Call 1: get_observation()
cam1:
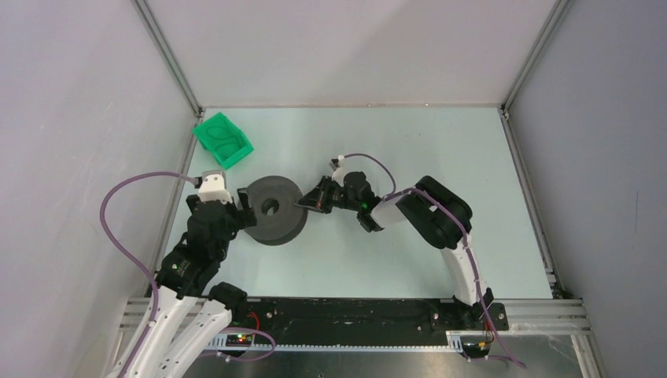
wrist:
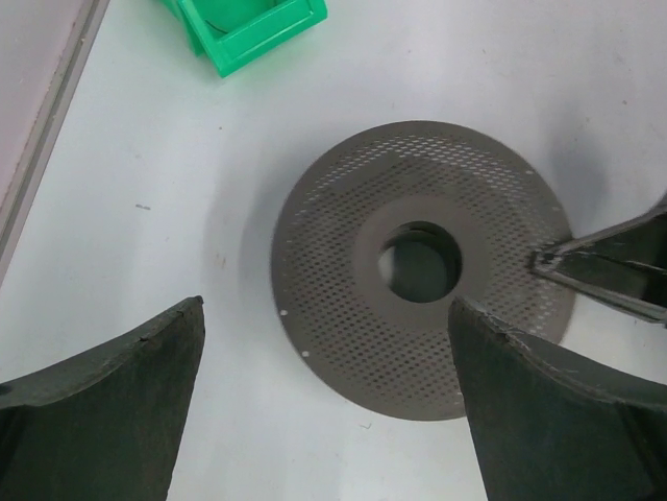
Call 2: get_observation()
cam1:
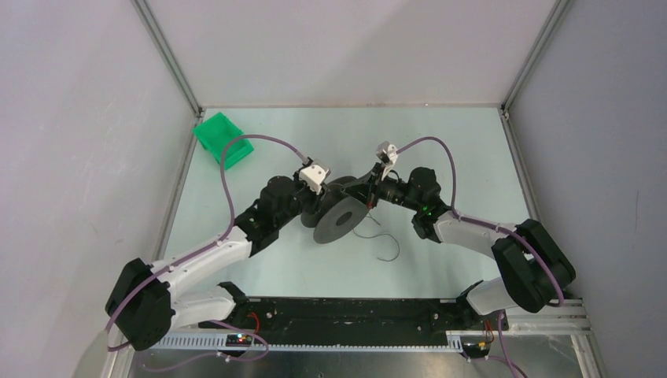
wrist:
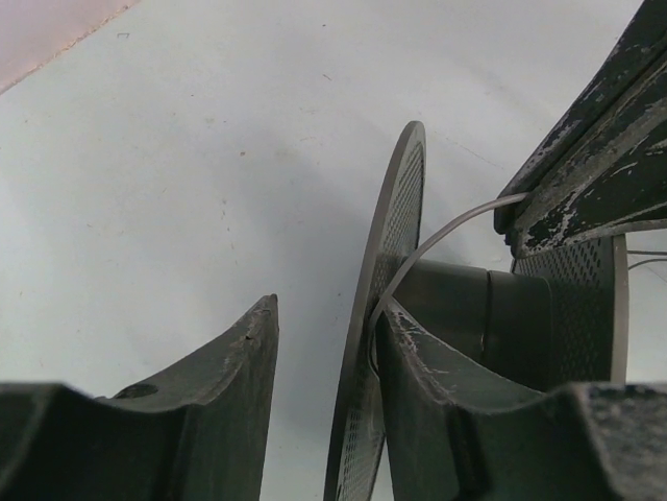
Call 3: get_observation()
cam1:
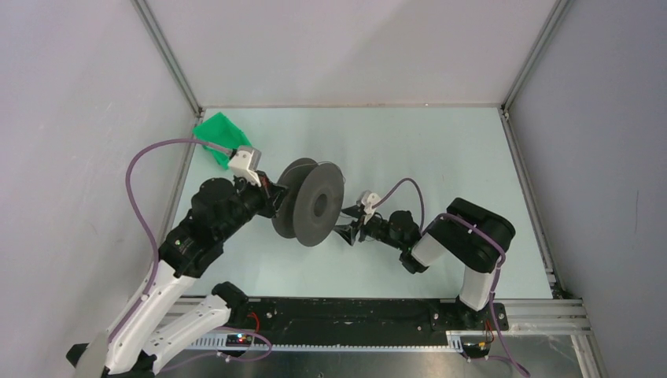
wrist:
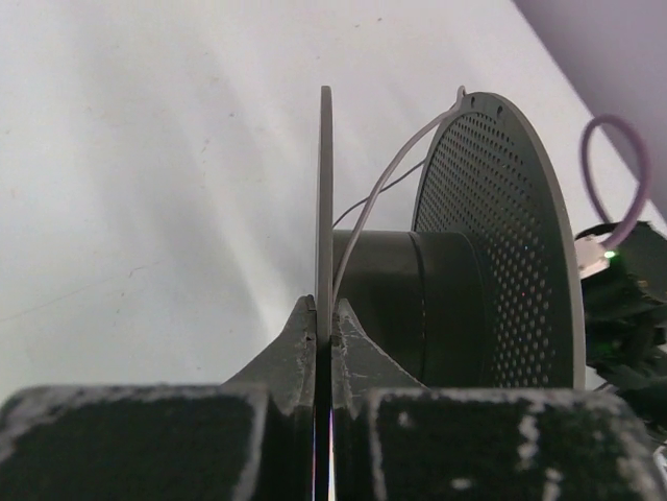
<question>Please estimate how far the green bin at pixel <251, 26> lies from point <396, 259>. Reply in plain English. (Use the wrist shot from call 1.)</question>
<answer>The real-world distance between the green bin at pixel <251, 26> and point <396, 259> is approximately 0.24 m.</answer>
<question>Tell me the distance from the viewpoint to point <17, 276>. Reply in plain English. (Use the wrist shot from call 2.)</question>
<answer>Relative to the camera, point <17, 276> sits at a depth of 0.37 m.</answer>
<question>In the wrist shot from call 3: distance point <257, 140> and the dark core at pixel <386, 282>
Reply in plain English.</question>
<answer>The estimated distance from the dark core at pixel <386, 282> to point <257, 140> is 0.37 m.</answer>
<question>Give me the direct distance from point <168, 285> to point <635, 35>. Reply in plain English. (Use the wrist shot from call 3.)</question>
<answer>A string stretched from point <168, 285> to point <635, 35> would measure 0.78 m.</answer>
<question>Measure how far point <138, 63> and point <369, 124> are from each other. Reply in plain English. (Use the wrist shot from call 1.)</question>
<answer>As the crow flies, point <138, 63> to point <369, 124> is 0.23 m.</answer>
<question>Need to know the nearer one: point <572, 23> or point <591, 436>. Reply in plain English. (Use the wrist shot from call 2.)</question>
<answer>Looking at point <572, 23> and point <591, 436>, the camera sits closer to point <591, 436>.</answer>
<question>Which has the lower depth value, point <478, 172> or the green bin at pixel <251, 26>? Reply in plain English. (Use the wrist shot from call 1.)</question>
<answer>Measured from the camera, the closer of point <478, 172> and the green bin at pixel <251, 26> is point <478, 172>.</answer>
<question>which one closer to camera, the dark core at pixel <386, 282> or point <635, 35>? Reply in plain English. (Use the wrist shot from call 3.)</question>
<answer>Looking at the dark core at pixel <386, 282> and point <635, 35>, what sits nearer the lens is the dark core at pixel <386, 282>.</answer>
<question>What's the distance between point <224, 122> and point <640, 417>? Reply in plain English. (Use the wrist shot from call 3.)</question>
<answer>Point <640, 417> lies at a distance from point <224, 122> of about 0.58 m.</answer>
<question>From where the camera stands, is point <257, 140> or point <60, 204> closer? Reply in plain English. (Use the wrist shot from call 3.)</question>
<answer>Of point <257, 140> and point <60, 204>, the lower depth value goes to point <60, 204>.</answer>
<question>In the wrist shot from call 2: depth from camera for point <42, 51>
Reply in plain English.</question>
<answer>Relative to the camera, point <42, 51> sits at a depth of 0.47 m.</answer>
